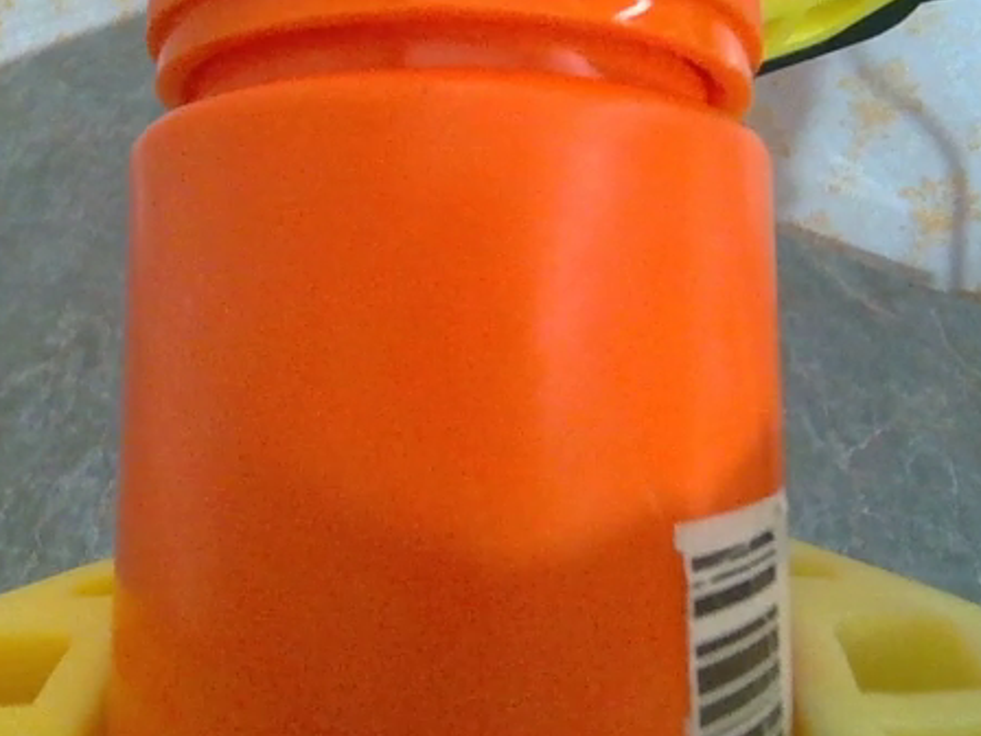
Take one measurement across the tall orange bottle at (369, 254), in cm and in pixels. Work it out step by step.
Physical span ≈ 4.6 cm
Edges: (132, 254), (771, 254)
Apparent span = 771 − 132 = 639 px
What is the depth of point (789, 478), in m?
0.404
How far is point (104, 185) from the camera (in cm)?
49.0
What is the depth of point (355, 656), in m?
0.049
